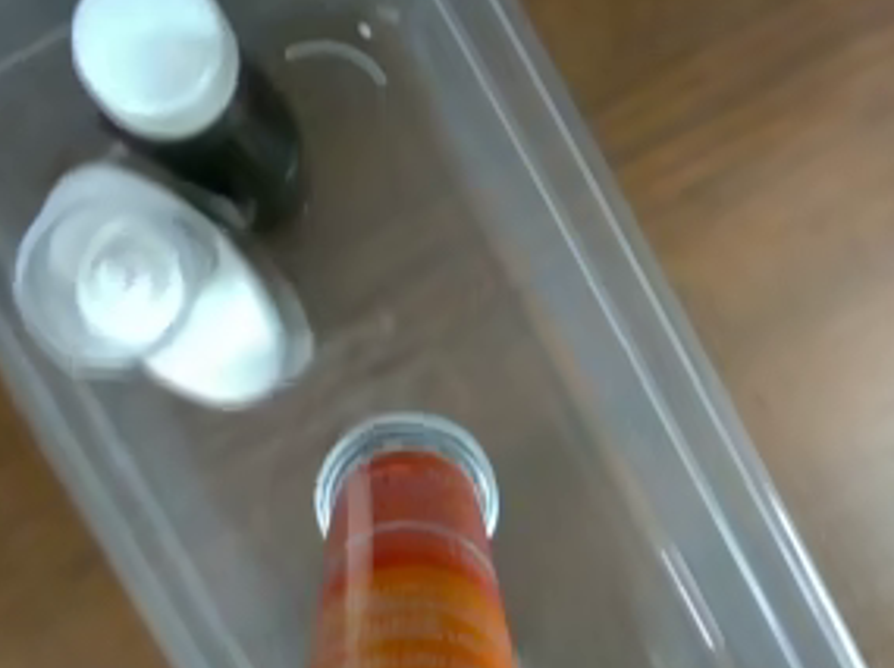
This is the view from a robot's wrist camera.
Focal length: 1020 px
The estimated width of the white bottle located at x=142, y=293 is 3.6 cm.
The true length of the white bottle located at x=142, y=293, not its pixel size, is 5.9 cm.
